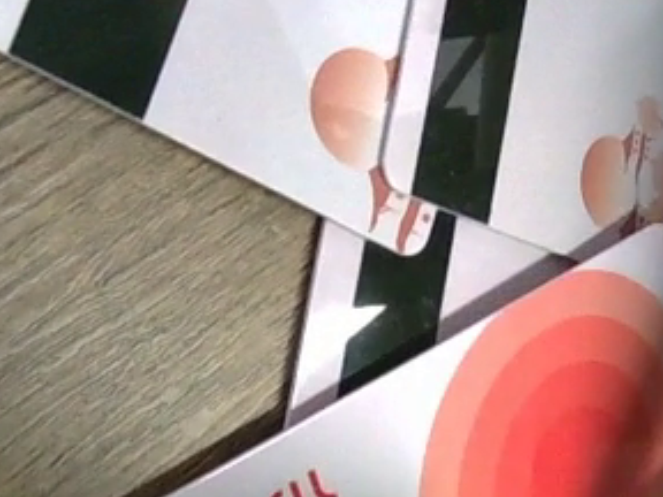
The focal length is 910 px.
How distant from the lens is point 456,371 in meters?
0.107

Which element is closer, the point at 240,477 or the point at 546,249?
the point at 240,477

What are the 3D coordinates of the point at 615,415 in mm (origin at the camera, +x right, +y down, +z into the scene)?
(40, 24, 123)

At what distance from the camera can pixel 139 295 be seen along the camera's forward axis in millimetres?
88

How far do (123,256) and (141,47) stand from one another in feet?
0.064

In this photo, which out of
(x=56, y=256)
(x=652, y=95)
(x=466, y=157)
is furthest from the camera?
(x=652, y=95)

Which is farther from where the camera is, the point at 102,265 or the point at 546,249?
the point at 546,249

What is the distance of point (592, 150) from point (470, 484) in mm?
48

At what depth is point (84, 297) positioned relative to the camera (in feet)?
0.279

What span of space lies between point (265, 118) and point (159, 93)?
0.038ft

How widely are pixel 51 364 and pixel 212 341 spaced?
0.016 meters

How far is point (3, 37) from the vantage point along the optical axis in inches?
3.18

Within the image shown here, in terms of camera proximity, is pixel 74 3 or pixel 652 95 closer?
pixel 74 3

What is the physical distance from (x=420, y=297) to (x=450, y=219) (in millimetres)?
10

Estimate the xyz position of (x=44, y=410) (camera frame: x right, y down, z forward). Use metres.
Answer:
(-0.026, 0.015, 0.083)

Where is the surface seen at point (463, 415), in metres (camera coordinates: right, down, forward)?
(0.016, 0.020, 0.108)

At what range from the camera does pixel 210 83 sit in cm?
9.1

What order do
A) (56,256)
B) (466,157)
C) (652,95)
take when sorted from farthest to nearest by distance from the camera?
(652,95)
(466,157)
(56,256)

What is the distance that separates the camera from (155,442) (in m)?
0.088

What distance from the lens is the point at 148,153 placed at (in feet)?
0.291

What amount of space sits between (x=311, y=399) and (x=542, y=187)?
0.140 feet

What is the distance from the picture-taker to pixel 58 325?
3.29 inches

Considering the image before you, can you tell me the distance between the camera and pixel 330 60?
0.099 metres
